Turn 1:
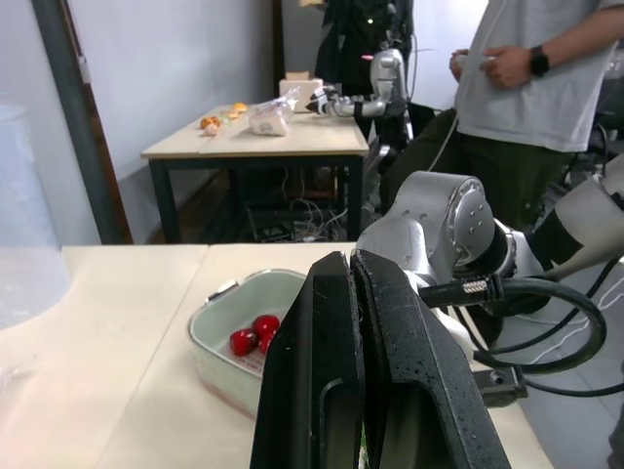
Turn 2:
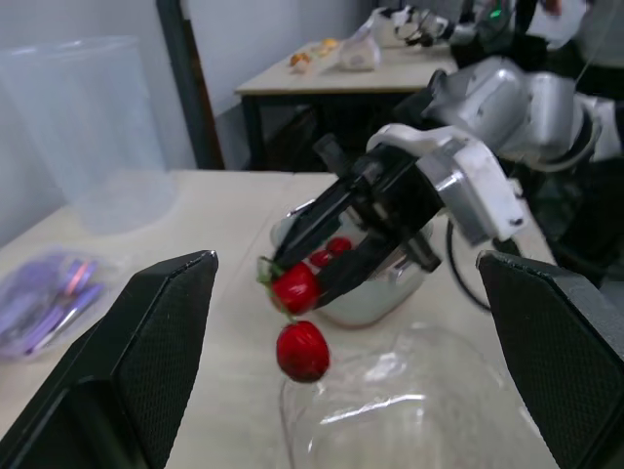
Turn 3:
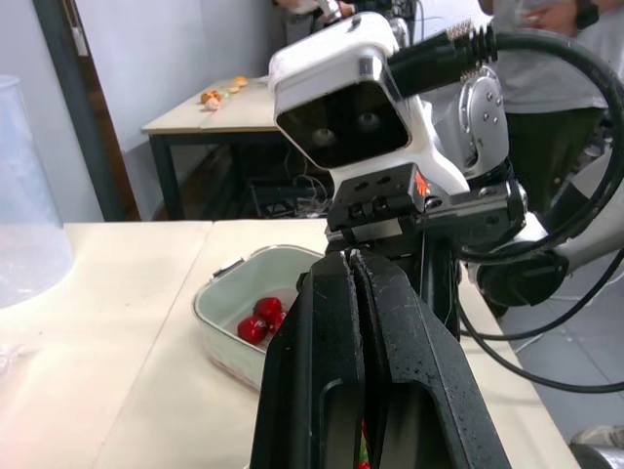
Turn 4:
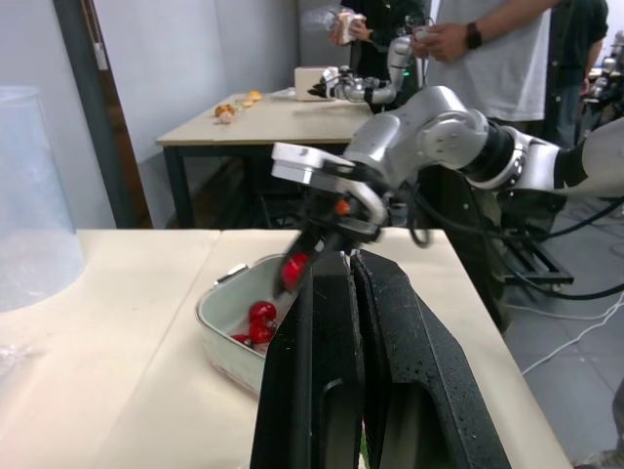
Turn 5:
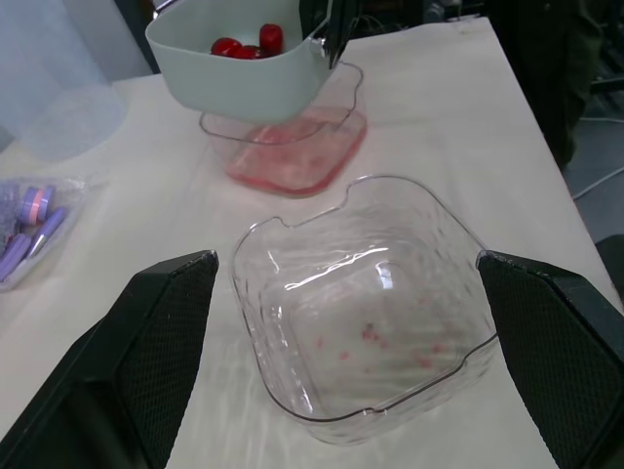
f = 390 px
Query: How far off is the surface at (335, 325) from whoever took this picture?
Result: 28.6 cm.
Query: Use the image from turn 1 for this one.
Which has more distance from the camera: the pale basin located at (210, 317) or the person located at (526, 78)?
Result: The person.
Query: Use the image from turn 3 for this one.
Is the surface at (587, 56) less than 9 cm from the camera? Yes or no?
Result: No.
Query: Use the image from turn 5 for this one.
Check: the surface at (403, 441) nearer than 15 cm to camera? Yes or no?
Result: No.
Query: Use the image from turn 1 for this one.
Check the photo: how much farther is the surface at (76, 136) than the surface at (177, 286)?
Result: 50.9 cm.
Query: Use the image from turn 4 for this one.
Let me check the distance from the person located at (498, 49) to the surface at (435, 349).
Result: 110.4 cm.
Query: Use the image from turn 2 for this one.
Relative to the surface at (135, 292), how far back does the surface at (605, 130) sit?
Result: 23.3 cm.
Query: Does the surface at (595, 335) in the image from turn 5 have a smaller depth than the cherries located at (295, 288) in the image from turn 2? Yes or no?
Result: Yes.
